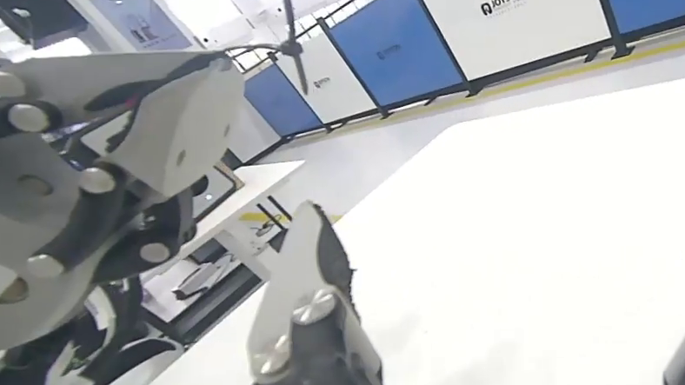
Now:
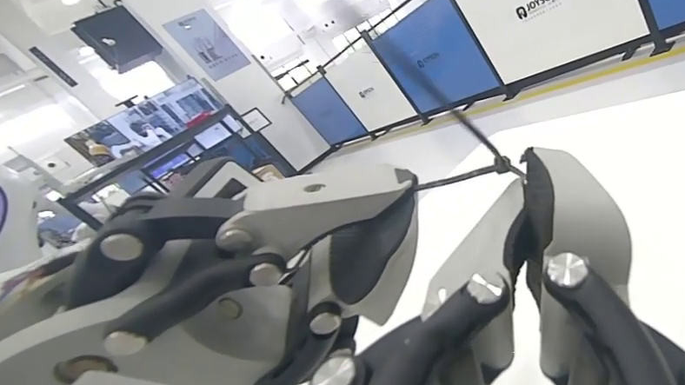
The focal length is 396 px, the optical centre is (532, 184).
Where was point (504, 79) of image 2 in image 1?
[467, 75]
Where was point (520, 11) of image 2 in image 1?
[485, 7]
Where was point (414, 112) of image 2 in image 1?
[372, 105]
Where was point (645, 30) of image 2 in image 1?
[607, 34]
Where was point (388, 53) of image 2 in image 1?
[346, 42]
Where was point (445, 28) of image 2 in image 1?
[407, 19]
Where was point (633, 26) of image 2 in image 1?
[595, 29]
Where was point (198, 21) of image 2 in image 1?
out of view
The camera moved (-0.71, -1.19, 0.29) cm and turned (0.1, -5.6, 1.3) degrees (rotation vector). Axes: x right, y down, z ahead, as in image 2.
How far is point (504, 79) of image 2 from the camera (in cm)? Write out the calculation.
Match in image 1: (467, 75)
Lens distortion: small
Corrected for the turn = (467, 75) rotated by (-0.1, 5.6, -1.3) degrees = (504, 78)
Parallax in y = 78 − 79 = -1 px, too small to triangulate
Estimated depth ≈ 320.2 cm
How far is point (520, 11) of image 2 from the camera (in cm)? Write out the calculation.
Match in image 1: (485, 7)
Lens distortion: small
Corrected for the turn = (485, 7) rotated by (-0.1, 5.6, -1.3) degrees = (520, 10)
Parallax in y = 10 − 11 = -1 px, too small to triangulate
Estimated depth ≈ 272.9 cm
